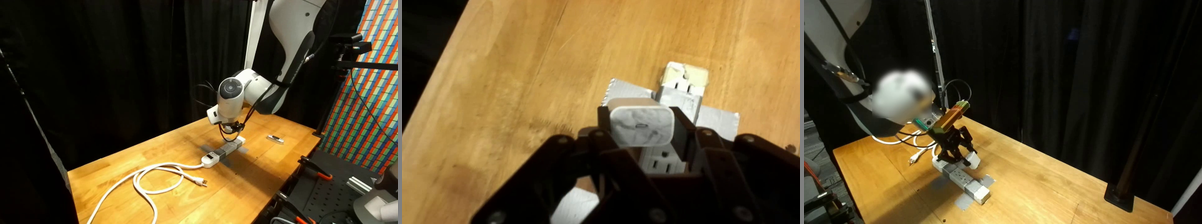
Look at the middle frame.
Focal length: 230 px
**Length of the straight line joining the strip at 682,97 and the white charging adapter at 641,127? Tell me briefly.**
113 mm

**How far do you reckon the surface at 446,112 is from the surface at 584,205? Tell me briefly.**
approx 227 mm

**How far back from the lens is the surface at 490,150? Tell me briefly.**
Approximately 287 mm.

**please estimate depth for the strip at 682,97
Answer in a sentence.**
It's about 242 mm away.

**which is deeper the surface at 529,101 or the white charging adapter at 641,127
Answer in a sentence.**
That would be the surface at 529,101.

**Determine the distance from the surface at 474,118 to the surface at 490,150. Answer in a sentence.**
The distance is about 51 mm.

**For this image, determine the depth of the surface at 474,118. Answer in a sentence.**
It's about 302 mm away.

